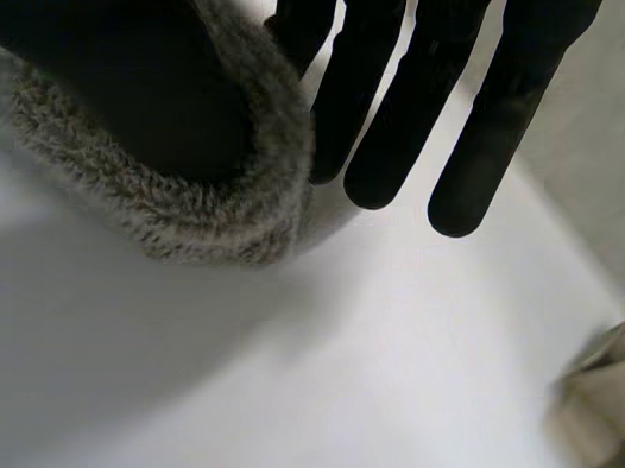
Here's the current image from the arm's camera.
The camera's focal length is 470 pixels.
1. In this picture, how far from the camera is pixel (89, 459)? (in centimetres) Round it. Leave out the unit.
12
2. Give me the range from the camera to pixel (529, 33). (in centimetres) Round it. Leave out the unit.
11
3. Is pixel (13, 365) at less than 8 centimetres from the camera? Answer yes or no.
No
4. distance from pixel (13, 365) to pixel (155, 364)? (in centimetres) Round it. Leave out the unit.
4
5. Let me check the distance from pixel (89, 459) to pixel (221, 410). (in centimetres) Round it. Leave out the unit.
4
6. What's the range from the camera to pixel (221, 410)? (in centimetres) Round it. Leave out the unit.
15
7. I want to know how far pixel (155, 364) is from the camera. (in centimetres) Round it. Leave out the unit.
14
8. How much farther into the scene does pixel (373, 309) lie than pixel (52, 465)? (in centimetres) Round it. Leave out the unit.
12
